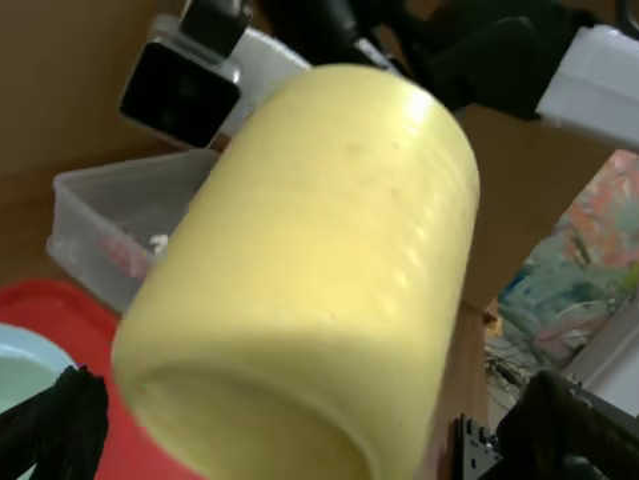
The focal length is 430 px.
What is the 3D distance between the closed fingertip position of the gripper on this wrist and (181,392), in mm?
31

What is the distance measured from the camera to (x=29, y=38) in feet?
1.733

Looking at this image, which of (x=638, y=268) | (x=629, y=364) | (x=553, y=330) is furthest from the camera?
(x=553, y=330)

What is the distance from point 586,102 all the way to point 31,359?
0.477 m

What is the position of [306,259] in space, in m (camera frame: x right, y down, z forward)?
(-0.002, 0.003, 0.072)

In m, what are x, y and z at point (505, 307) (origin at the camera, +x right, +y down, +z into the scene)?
(1.057, 0.383, 2.454)

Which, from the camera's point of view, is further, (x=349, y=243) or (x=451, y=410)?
(x=451, y=410)

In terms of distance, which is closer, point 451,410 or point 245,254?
point 245,254

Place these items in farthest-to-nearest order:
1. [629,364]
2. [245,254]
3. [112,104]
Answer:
[112,104], [629,364], [245,254]

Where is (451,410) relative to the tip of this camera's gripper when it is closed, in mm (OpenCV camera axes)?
(199, 220, 548)

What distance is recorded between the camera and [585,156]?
2.477ft

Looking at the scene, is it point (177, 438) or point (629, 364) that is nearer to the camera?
point (177, 438)

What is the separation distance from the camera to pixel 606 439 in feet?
0.226

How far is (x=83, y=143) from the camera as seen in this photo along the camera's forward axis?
713mm

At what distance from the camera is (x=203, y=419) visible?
0.265 ft

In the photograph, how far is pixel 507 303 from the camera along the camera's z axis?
244.4 centimetres

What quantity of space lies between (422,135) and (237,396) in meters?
0.066

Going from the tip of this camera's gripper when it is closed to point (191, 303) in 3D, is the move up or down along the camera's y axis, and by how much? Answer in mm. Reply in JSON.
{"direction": "up", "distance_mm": 24}

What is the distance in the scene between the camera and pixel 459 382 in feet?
2.332

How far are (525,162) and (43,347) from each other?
2.545 feet

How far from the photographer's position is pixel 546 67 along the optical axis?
227 mm

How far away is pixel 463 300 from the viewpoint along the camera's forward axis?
0.958 m

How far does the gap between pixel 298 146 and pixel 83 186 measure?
0.507 meters

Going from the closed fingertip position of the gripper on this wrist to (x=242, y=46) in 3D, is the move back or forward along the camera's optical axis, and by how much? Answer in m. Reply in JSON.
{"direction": "forward", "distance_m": 0.093}

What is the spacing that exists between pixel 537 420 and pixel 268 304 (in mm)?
65

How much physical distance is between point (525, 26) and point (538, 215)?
68.8 centimetres

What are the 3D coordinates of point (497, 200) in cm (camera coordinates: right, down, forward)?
(34.1, -7.5, 82.8)
